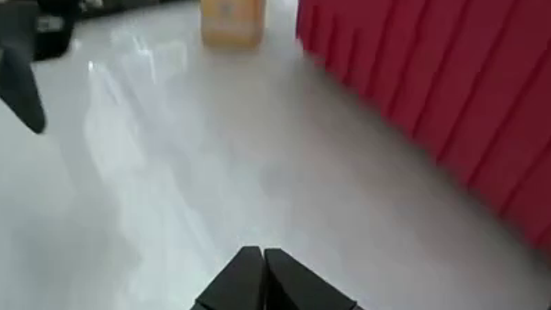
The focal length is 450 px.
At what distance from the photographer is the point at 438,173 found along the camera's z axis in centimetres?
41.2

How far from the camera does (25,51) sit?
0.940ft

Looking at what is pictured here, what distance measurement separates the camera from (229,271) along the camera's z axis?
8.6 centimetres

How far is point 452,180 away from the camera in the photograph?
407mm

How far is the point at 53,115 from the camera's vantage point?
408mm

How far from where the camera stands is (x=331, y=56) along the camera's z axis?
1.502ft

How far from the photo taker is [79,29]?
1.712ft
